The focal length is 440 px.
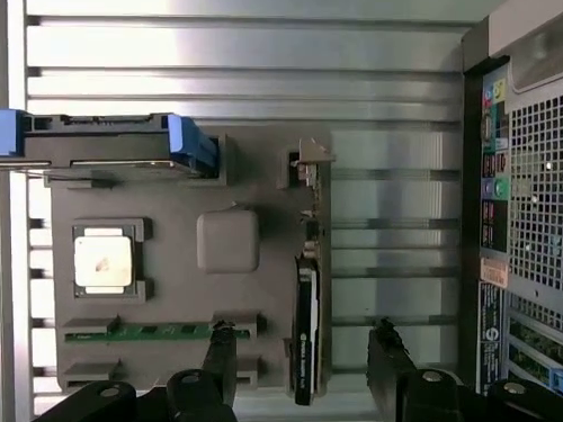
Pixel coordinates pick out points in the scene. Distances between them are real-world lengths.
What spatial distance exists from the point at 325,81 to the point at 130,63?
156mm

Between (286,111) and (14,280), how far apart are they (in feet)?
0.84

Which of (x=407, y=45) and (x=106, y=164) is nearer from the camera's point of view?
(x=106, y=164)

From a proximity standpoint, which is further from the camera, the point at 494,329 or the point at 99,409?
the point at 494,329

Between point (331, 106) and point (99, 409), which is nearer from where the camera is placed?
point (99, 409)

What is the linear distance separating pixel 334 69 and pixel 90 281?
0.820 feet

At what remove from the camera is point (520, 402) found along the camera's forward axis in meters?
0.09

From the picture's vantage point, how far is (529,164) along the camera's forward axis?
28.1cm

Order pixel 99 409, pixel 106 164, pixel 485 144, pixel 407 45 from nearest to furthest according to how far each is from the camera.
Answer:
1. pixel 99 409
2. pixel 106 164
3. pixel 485 144
4. pixel 407 45

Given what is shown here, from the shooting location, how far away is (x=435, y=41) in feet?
1.16

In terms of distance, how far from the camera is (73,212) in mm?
345

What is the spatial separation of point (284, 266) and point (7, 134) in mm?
216

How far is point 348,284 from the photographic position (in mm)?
360

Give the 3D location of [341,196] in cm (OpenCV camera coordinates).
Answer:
(4.9, -1.2, 35.7)

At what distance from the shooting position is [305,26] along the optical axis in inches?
13.78

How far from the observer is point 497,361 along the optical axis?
1.141ft

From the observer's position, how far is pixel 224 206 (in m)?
0.35

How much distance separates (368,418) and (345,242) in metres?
0.15

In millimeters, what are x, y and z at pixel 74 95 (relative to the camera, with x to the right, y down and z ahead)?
(-164, -92, 350)

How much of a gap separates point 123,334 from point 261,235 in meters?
0.13

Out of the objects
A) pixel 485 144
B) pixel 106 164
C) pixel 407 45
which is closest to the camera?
pixel 106 164

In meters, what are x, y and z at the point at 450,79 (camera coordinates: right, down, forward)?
(0.137, -0.107, 0.355)

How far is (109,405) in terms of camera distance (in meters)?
0.09
